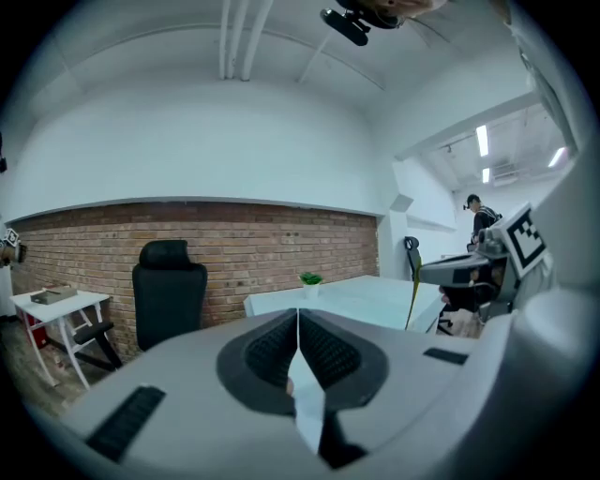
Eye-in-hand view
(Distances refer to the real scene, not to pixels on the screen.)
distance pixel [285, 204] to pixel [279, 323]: 1.046 metres
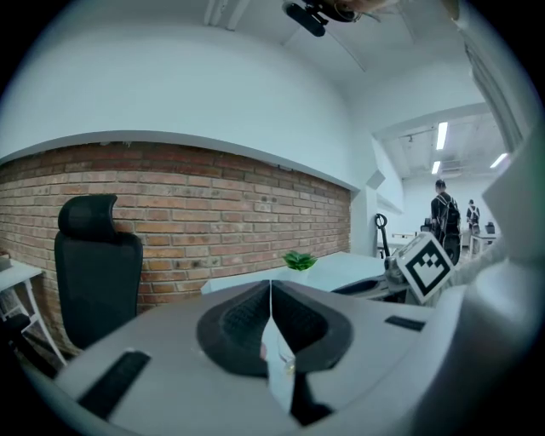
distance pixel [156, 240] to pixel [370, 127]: 2.284 metres
